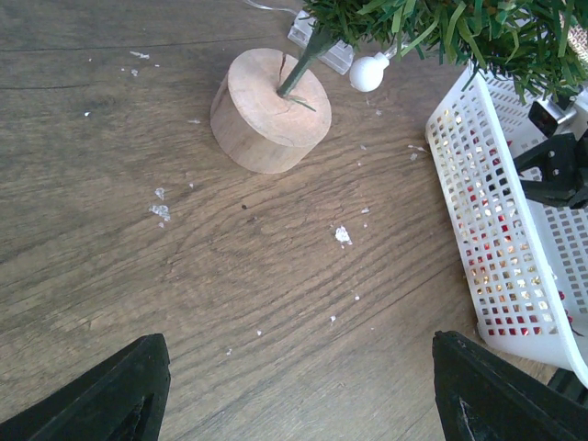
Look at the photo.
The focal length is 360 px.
How wide is the white ball, for grasping purposes in cm? About 1.5 centimetres
depth of the tree
In cm, please. About 18.8 centimetres
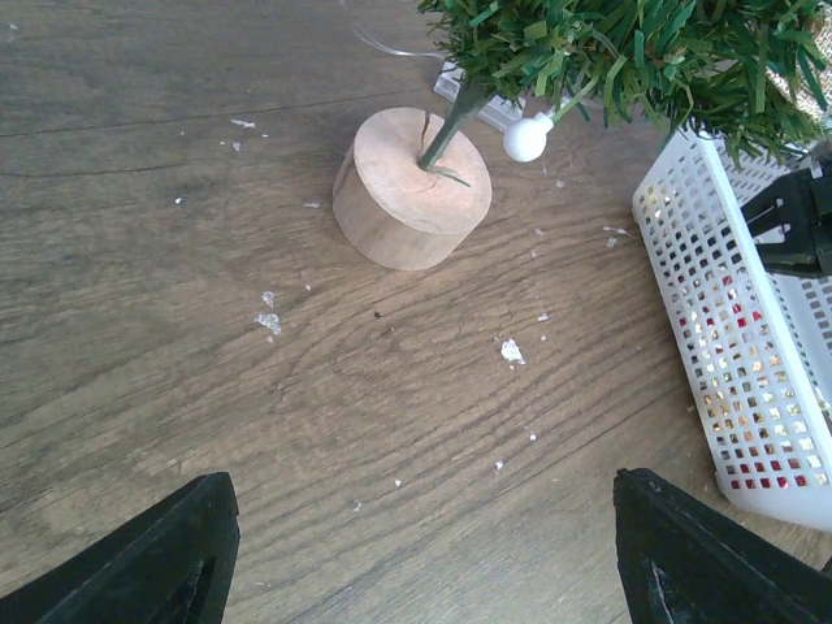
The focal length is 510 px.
How wide is the white bead, for grasping purposes in cm? About 1.5 centimetres
depth of the white bead
In cm, please. About 18.2 centimetres
